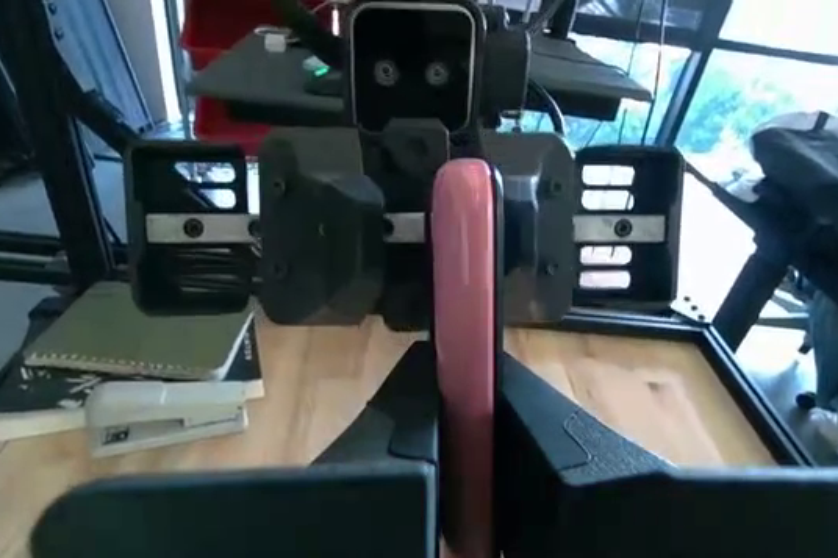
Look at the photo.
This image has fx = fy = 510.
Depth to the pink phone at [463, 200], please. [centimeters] Roughly 7.6 centimeters from the viewpoint.
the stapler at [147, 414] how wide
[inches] It's about 2.0 inches across.
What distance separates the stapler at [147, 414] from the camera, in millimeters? About 408 millimeters.
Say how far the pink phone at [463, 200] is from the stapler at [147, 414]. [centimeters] 42.0 centimeters or so.
